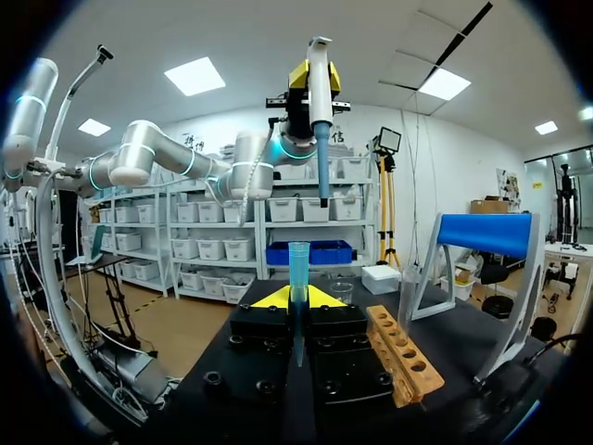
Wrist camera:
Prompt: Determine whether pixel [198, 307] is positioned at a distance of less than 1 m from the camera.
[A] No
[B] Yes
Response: [A] No

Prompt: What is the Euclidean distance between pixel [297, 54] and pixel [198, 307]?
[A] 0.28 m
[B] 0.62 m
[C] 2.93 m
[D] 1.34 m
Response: [C] 2.93 m

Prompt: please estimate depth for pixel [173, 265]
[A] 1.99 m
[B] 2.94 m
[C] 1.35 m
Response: [A] 1.99 m

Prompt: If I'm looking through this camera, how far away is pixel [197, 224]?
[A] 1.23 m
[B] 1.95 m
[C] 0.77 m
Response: [B] 1.95 m

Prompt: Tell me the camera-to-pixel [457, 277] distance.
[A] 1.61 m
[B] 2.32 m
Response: [A] 1.61 m

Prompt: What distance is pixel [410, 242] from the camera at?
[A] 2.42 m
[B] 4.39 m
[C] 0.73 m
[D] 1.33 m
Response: [A] 2.42 m

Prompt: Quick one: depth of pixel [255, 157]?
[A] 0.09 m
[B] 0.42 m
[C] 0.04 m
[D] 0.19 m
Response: [B] 0.42 m

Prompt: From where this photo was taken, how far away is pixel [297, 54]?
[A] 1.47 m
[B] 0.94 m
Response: [A] 1.47 m

